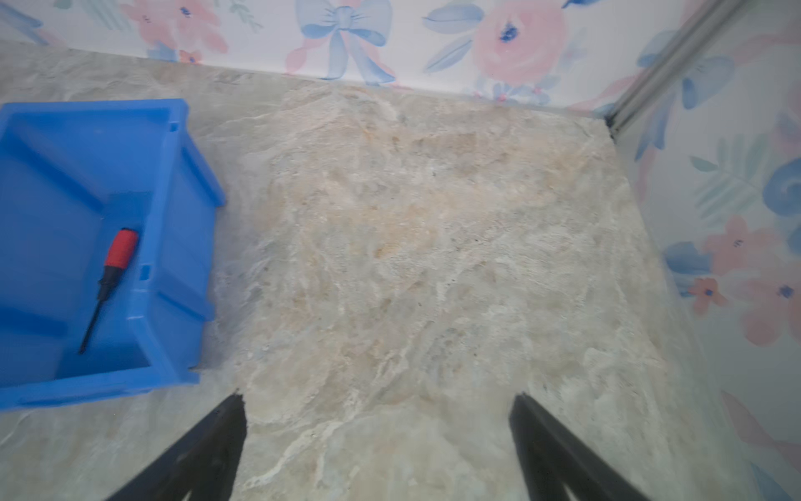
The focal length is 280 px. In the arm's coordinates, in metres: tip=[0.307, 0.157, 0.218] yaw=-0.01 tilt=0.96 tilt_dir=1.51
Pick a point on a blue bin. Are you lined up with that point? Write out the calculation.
Blue bin: pixel (104, 168)
Going straight down, the gripper lands at: (364, 410)
Error right in the picture ≈ -0.296 m
Error up in the picture ≈ 0.226 m
Picture right, in the arm's axes = (cos(yaw), sin(yaw)) = (cos(-0.01), sin(-0.01)) = (1.000, -0.010)
Picture up, in the arm's axes = (-sin(yaw), cos(yaw)) = (0.010, 1.000)
Move = error right × picture right + error up × picture up = -0.296 × (1.000, -0.010) + 0.226 × (0.010, 1.000) = (-0.294, 0.229) m
Target = tip + move = (0.307, 0.157) + (-0.294, 0.229) = (0.013, 0.386) m
Distance to move = √((-0.294)² + 0.229²) = 0.373 m
Lined up (within 0.02 m)? 0.373 ≥ 0.02, so no
